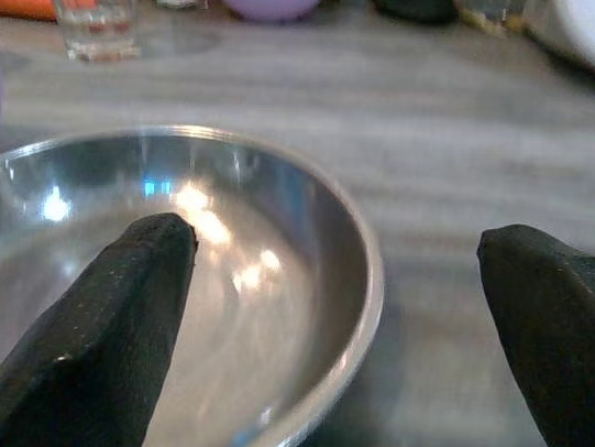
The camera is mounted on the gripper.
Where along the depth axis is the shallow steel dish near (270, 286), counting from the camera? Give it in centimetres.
About 15.3 cm from the camera.
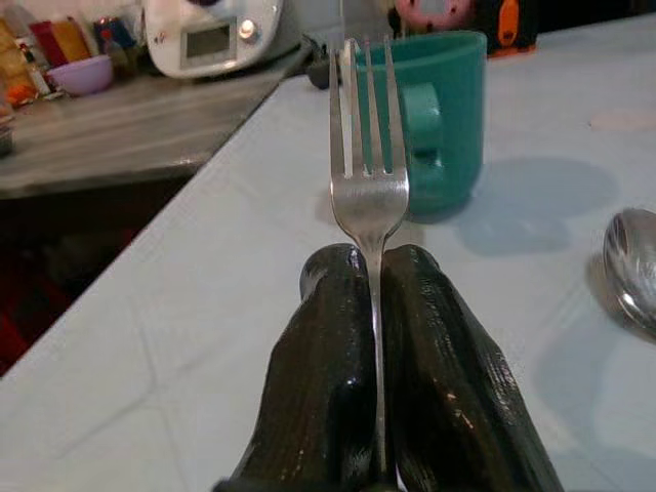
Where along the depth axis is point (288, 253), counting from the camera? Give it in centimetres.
About 25.2 cm from the camera.
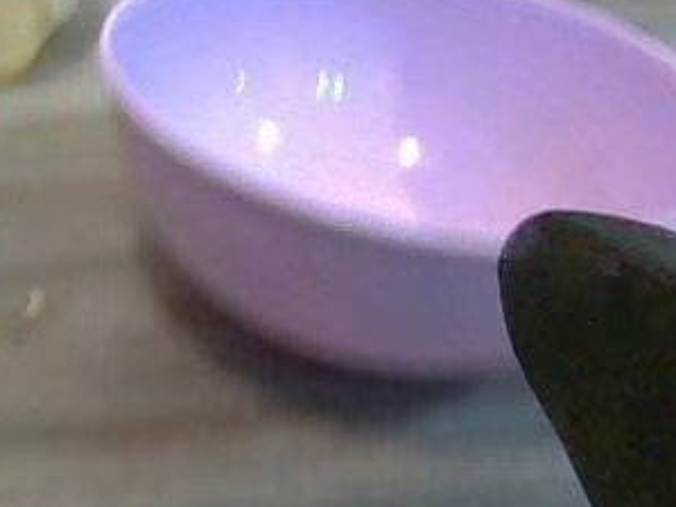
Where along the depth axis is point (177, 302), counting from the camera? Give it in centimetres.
About 22.6 cm from the camera.
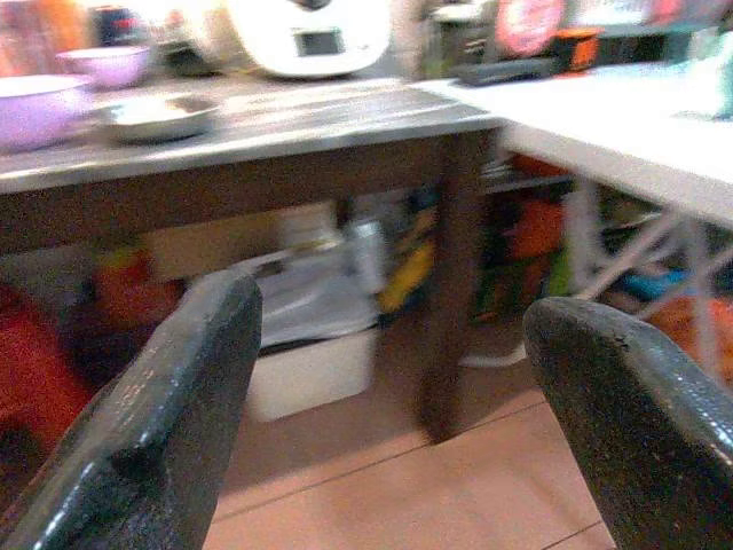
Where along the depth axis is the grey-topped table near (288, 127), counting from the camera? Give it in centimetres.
About 58.7 cm from the camera.
